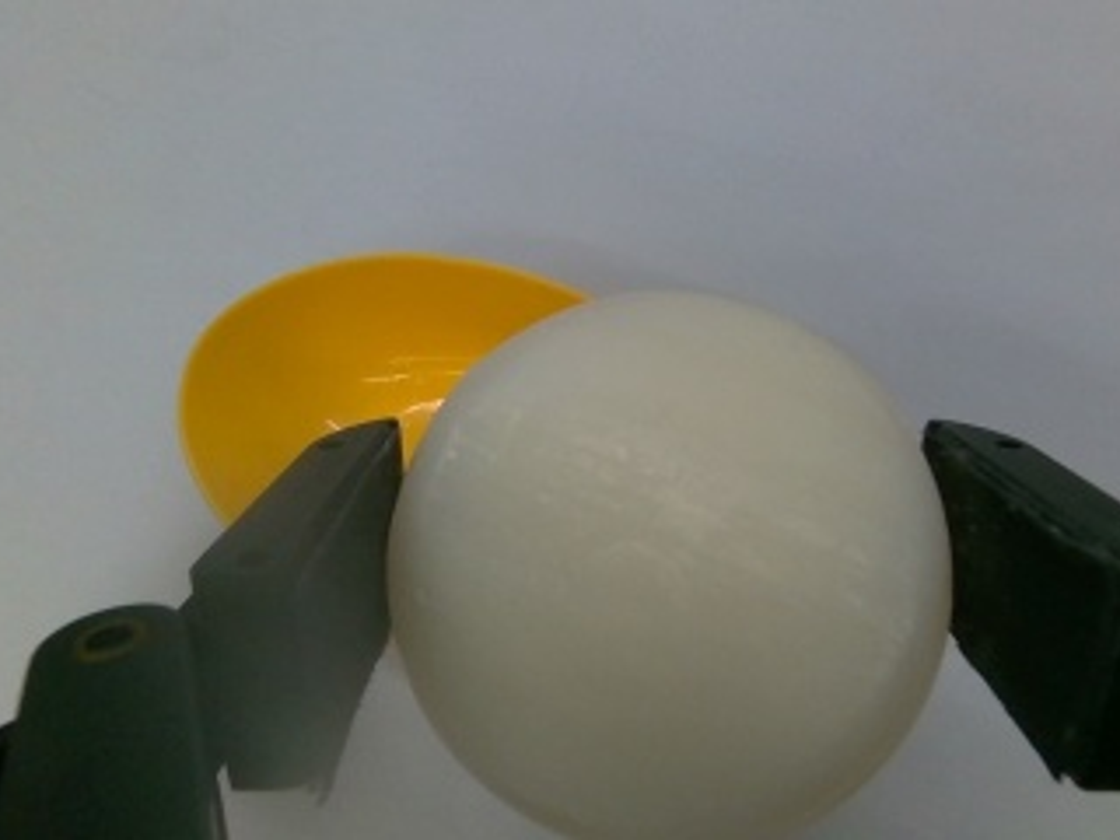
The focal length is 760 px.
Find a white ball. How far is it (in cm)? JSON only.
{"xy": [666, 565], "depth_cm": 7.7}
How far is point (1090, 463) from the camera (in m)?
0.184
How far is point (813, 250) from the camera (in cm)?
21.3
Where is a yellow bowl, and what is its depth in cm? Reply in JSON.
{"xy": [330, 362], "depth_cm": 17.9}
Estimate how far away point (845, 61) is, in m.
0.232
